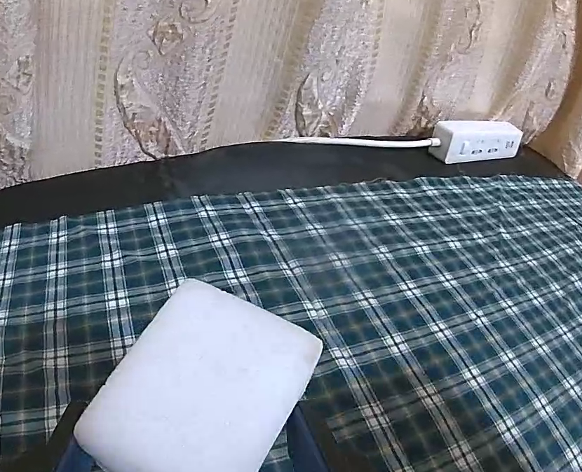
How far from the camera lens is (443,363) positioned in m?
0.241

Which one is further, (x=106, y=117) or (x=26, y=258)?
(x=106, y=117)

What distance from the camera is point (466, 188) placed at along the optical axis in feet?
1.472

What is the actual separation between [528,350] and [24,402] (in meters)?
0.313

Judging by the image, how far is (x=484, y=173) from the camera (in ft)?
1.633

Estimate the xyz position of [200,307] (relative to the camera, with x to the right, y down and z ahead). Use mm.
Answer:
(-25, 20, 116)

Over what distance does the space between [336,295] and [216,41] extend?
0.764 feet

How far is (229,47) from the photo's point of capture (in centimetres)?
35.2

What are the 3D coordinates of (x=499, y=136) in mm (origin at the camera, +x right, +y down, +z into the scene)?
(292, -142, 538)

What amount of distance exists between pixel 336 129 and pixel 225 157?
0.131 metres

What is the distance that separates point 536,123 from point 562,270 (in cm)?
35.0

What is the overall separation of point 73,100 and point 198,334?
0.294m

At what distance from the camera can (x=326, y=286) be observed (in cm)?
28.2

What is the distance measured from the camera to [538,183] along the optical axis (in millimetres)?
518

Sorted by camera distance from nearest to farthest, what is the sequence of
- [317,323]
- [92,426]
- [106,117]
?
[92,426] → [317,323] → [106,117]

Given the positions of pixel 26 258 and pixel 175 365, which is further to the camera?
pixel 26 258

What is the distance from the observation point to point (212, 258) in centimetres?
28.6

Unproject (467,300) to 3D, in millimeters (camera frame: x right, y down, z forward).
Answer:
(130, 42, 293)

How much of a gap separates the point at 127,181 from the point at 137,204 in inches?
1.58

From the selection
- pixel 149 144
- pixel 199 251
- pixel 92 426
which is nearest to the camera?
pixel 92 426

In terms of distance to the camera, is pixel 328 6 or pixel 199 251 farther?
pixel 328 6

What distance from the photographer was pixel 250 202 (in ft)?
1.169

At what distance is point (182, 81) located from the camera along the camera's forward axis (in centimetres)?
35.4
